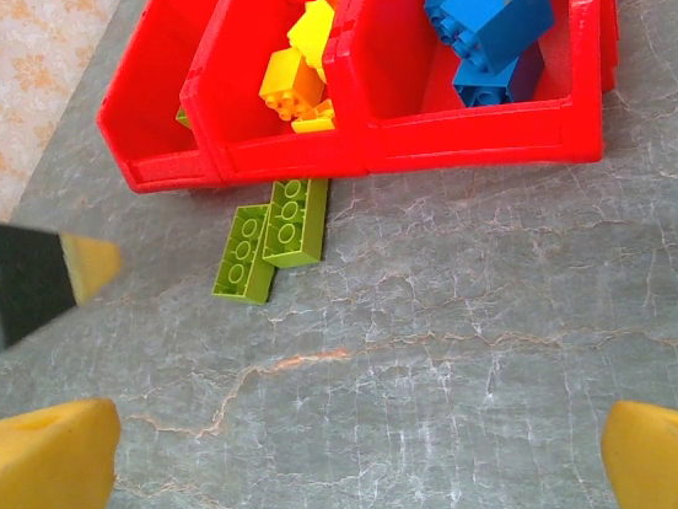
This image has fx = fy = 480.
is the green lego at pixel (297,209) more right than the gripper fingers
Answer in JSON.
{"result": false}
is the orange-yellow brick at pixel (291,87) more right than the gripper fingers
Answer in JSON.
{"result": false}
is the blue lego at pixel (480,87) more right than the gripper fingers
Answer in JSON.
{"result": true}
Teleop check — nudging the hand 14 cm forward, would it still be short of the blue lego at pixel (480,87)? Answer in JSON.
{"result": true}
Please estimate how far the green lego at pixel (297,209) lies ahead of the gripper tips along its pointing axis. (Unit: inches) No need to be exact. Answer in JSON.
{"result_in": 8}
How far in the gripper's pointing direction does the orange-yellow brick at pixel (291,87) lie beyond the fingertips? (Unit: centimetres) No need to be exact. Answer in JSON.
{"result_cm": 27}
